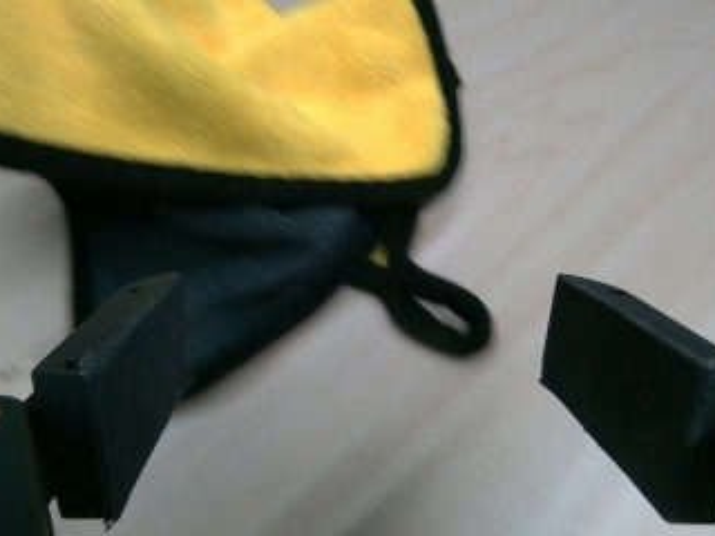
Query: camera to the cloth at [220, 101] distance pls
Roughly is fine. Spell it out.
Result: Fifteen centimetres.
Query: Between the spot at pixel [307, 130] and the spot at pixel [644, 65], which is further from where the shot was taken?
Result: The spot at pixel [644, 65].
Query: How far is the cloth at [220, 101] to the spot at pixel [644, 65]? Roughly is fine. Spell it out.
Result: Twenty-four centimetres.
Query: Work out how far the spot at pixel [418, 170] is from the camera's viewpoint. Roughly is fine. Spell it out.
Result: Nineteen centimetres.
Query: Between the spot at pixel [88, 353] and the spot at pixel [284, 81], what's closest to the camera?
Result: The spot at pixel [88, 353].
